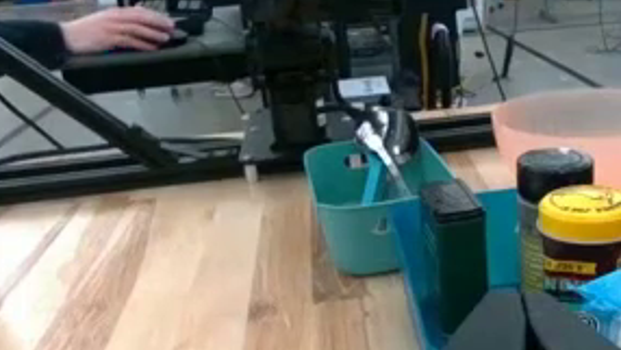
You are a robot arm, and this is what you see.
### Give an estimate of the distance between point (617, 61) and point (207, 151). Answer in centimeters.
461.2 centimetres.

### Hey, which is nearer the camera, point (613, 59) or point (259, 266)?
Point (259, 266).

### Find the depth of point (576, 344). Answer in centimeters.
7.8 centimetres.

